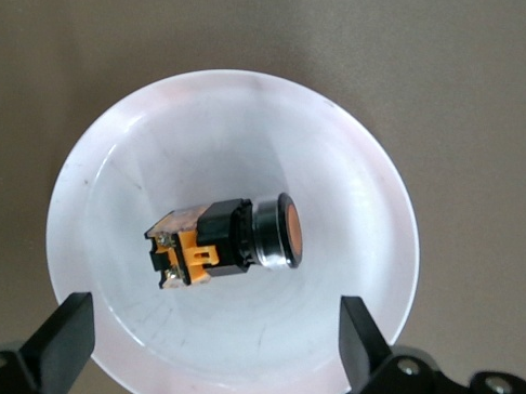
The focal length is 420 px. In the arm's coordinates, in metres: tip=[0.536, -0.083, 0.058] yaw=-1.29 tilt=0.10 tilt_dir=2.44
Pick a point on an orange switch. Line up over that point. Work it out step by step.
Orange switch: pixel (224, 240)
Going straight down, the gripper lands at: (228, 276)
Offset right in the image ~ -0.001 m
Offset up in the image ~ 0.018 m
Image right, in the arm's axes = (cos(yaw), sin(yaw)) = (cos(-1.29), sin(-1.29)) = (0.277, -0.961)
Image up, in the arm's axes = (-sin(yaw), cos(yaw)) = (0.961, 0.277)
Move = offset right * image right + offset up * image up = -0.001 * (0.277, -0.961) + 0.018 * (0.961, 0.277) = (0.017, 0.006) m
Target = tip + move = (0.536, -0.083) + (0.017, 0.006) = (0.553, -0.077) m
Distance to move = sqrt(0.017**2 + 0.006**2) = 0.018 m
Lined up before the move (within 0.02 m)? 0.018 < 0.02, so yes
